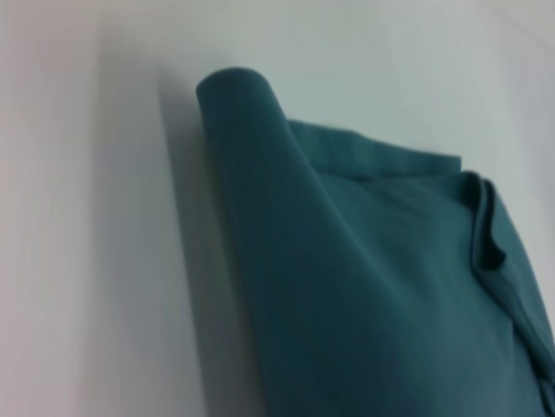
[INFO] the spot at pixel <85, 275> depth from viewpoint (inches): 7.3
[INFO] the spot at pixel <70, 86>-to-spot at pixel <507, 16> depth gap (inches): 15.3
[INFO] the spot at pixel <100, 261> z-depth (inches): 7.5
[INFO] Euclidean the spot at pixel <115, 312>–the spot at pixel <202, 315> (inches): 1.4
